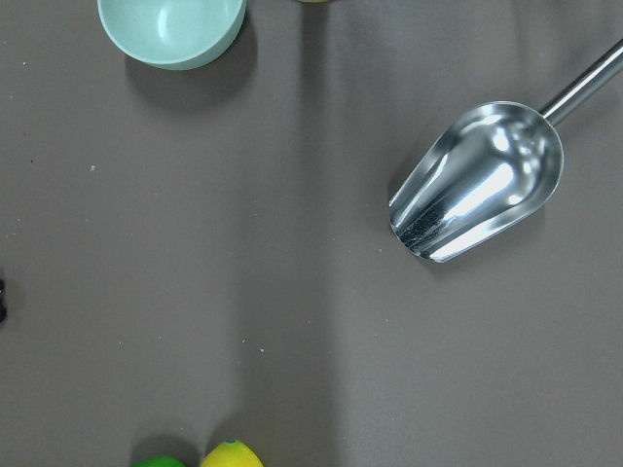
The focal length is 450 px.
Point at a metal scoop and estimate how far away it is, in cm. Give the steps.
Pixel: (492, 169)
Edge pixels: (488, 103), (546, 200)
Apparent size = √((546 − 488)² + (200 − 103)²) = 113 px
Actual size ≈ 9.1 cm
Distance = focal length × actual size ÷ apparent size = 450 × 9.1 ÷ 113 = 36.2 cm
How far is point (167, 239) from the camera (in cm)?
43.7
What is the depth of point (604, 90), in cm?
39.3
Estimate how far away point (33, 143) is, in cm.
46.0
